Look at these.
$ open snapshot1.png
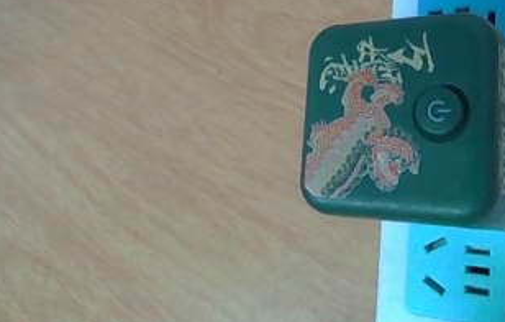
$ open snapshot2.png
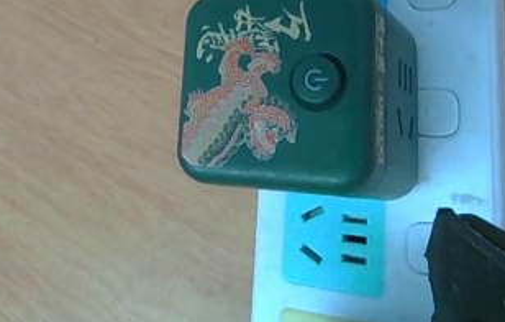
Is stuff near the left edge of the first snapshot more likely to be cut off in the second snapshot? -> yes
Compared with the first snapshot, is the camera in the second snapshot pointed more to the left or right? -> right
